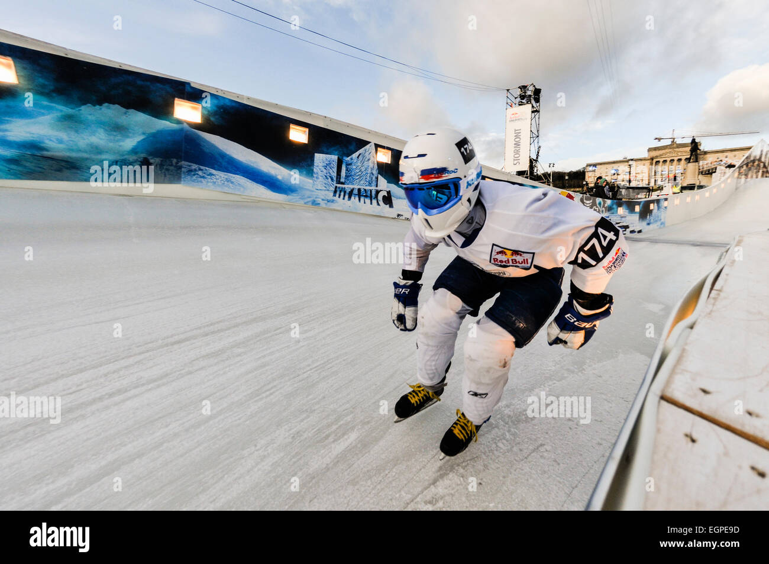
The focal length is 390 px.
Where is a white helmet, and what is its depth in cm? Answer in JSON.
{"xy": [440, 179], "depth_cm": 117.2}
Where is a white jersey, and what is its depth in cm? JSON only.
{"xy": [528, 237], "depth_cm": 118.5}
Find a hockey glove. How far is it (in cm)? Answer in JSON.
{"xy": [577, 323], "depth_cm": 124.2}
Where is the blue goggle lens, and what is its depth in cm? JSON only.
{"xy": [432, 195], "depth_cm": 119.7}
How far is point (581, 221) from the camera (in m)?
1.180
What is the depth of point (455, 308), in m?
1.331
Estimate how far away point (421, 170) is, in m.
1.181
